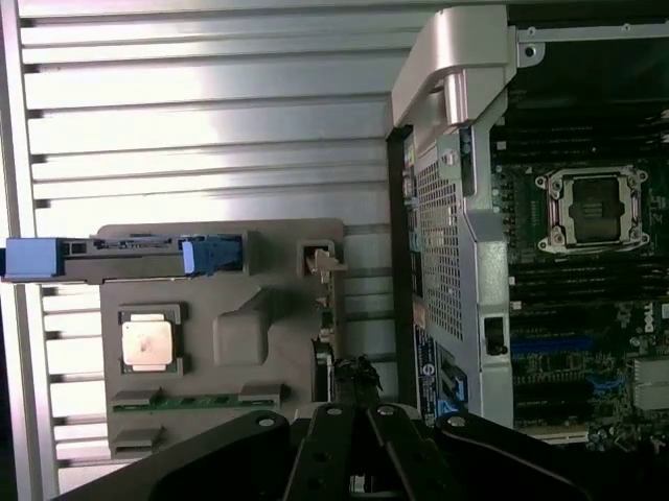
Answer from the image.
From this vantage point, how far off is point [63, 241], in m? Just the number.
0.217

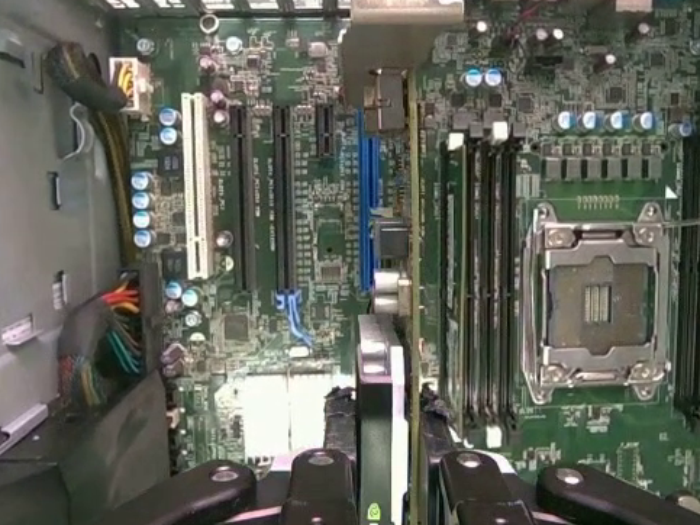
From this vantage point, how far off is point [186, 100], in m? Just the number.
0.259

